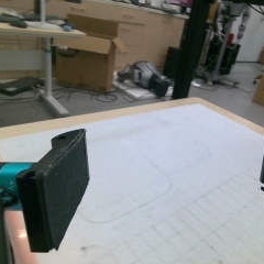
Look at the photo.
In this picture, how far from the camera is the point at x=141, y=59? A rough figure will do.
The point at x=141, y=59 sits about 3.1 m away.
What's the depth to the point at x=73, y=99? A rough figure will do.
Close to 2.2 m.
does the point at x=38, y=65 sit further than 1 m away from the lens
Yes.
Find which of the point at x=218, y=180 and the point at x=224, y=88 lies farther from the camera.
It would be the point at x=224, y=88.
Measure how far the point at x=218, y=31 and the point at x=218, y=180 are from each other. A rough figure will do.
I'd say 3.7 m.
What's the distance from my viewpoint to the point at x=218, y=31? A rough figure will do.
The camera is 3.5 m from the point at x=218, y=31.
